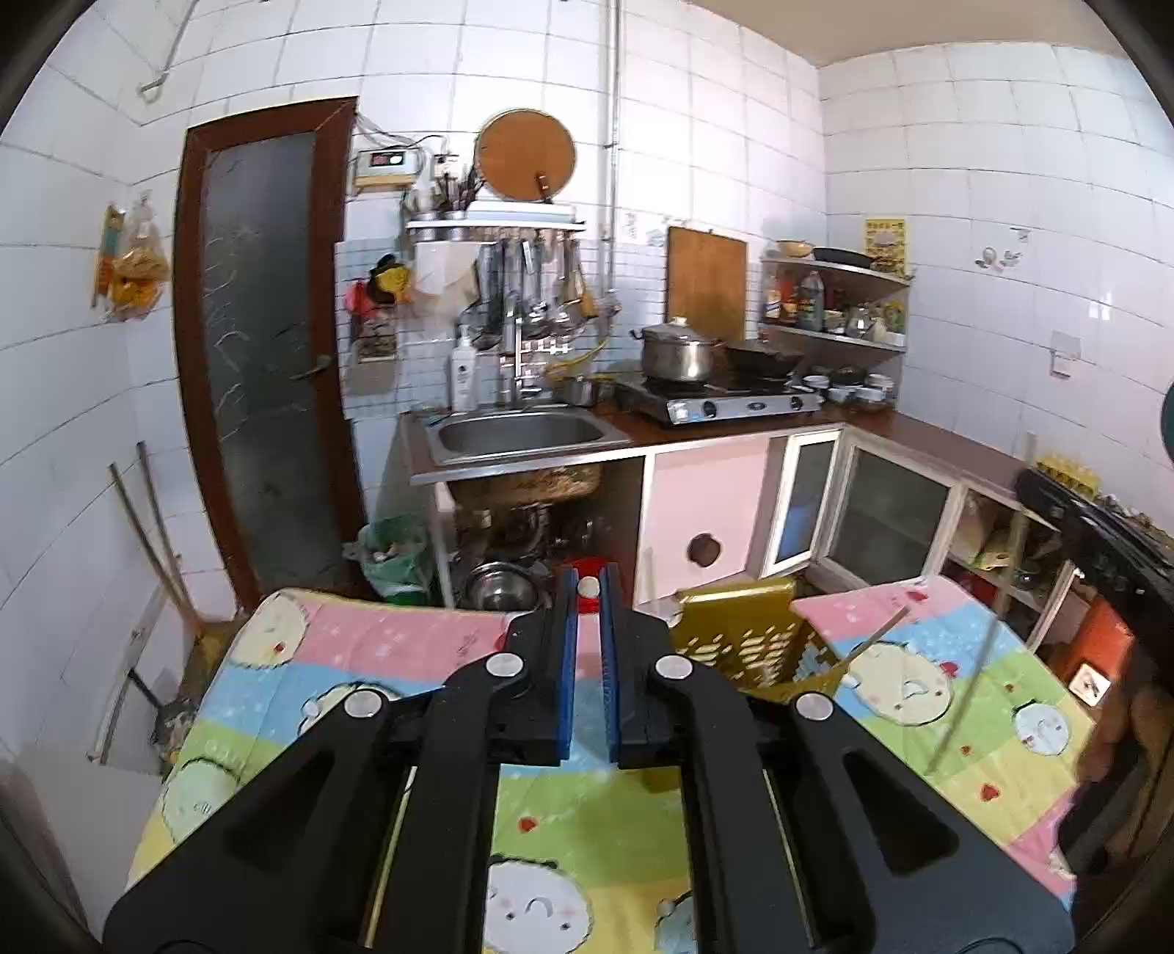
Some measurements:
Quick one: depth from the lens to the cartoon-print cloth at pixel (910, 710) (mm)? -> Estimated at 348 millimetres.
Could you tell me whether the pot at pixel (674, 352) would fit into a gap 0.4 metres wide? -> yes
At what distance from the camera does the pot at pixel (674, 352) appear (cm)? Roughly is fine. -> It's 136 centimetres away.
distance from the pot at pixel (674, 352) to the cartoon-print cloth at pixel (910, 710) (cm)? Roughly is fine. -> It's about 119 centimetres.
